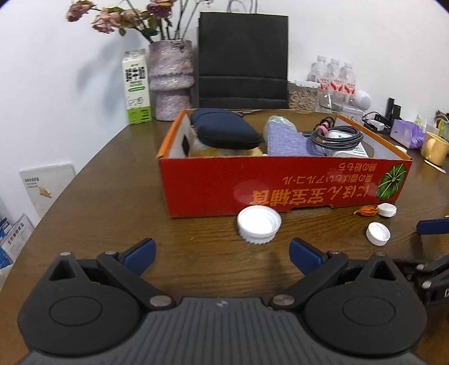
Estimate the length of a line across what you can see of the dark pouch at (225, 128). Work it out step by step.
Physical size: about 7.3 cm
Endpoints: (194, 126), (257, 132)
Size in pixels = sqrt((257 - 194)^2 + (132 - 126)^2) = 63 px
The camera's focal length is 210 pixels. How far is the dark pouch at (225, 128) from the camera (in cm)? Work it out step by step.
Depth = focal length * physical size / size in pixels = 210 * 7.3 / 63 = 24.3 cm
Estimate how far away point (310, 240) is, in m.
0.196
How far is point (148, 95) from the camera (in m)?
0.566
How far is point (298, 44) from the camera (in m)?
0.573
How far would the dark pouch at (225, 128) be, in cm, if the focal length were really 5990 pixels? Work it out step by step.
Depth = focal length * physical size / size in pixels = 5990 * 7.3 / 63 = 694.1 cm
